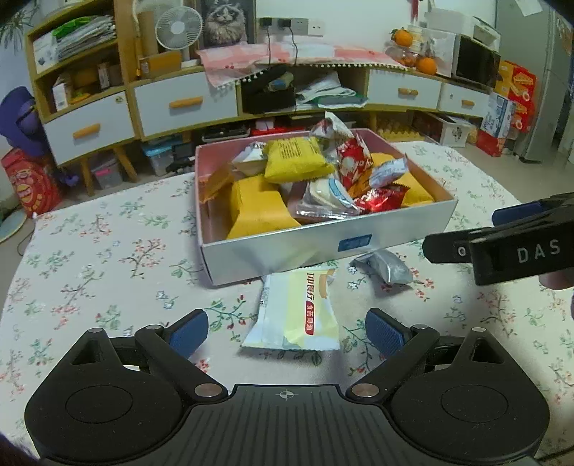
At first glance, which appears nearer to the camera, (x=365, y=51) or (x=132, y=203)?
(x=132, y=203)

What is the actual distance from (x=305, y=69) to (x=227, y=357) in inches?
41.97

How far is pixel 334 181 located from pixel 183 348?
0.600 feet

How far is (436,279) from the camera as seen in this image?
8.56 inches

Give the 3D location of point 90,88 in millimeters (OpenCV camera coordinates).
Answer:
(-765, -615, 684)

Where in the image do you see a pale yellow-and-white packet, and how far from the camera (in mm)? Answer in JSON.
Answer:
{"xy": [300, 315], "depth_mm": 178}

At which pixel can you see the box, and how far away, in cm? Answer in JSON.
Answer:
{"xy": [323, 244], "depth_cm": 21.5}

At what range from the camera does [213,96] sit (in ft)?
2.652

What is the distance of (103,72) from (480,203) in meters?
1.208

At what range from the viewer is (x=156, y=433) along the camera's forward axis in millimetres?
41

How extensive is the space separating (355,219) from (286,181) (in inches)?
2.71

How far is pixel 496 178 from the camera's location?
3.481 feet

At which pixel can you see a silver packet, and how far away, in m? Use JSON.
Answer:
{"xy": [386, 265], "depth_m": 0.198}

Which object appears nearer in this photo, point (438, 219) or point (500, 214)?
point (500, 214)

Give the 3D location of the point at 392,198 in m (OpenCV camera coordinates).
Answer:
(0.094, -0.044, 0.227)

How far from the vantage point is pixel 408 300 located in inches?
7.95

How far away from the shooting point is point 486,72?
938 millimetres

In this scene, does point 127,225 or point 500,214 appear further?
point 127,225

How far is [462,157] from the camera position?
1.380ft

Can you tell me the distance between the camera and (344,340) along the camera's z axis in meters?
0.183
